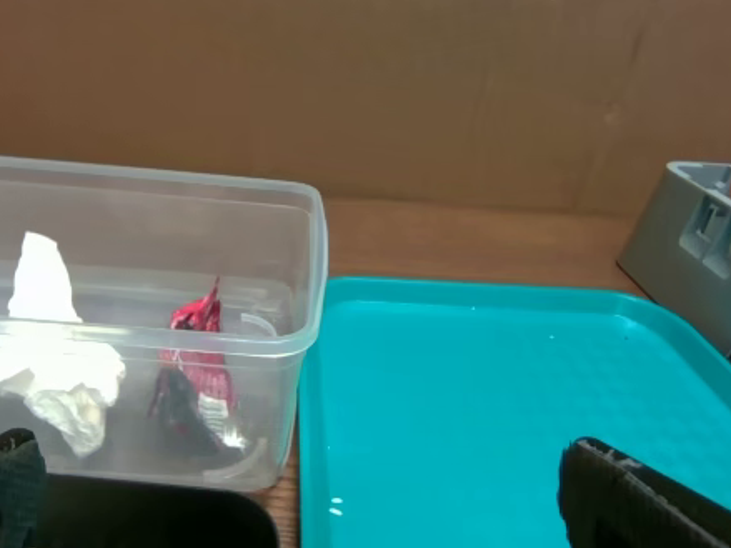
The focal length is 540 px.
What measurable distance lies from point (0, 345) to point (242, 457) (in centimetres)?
12.0

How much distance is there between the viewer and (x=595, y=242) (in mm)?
595

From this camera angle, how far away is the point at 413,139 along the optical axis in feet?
1.943

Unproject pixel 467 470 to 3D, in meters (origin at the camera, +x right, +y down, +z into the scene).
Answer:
(0.054, 0.108, 0.304)

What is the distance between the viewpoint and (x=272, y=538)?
21.1 centimetres

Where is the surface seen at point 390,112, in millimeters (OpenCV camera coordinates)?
(24, -170, 575)

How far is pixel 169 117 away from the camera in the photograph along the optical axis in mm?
561

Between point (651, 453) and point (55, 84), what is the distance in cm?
61.8

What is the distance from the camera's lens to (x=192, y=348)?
0.668 ft

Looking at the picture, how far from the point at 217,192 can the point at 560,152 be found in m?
0.415

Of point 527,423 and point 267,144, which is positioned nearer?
point 527,423

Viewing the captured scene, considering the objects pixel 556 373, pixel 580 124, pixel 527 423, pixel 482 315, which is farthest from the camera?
pixel 580 124

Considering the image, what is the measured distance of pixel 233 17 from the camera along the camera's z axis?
0.514 meters

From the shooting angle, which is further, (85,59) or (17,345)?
(85,59)

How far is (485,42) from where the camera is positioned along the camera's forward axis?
54.5 centimetres

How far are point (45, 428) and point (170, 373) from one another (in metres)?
0.083

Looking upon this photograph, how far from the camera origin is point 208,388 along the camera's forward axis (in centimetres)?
22.7

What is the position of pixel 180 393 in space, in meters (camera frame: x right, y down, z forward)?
(-0.081, 0.052, 0.229)

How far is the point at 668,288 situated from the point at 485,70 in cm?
26.7

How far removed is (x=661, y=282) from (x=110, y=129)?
56.6 centimetres

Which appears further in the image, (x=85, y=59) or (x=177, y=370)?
(x=85, y=59)

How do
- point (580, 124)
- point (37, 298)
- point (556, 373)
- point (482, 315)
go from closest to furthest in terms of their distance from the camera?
1. point (37, 298)
2. point (556, 373)
3. point (482, 315)
4. point (580, 124)

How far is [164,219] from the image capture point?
360 mm
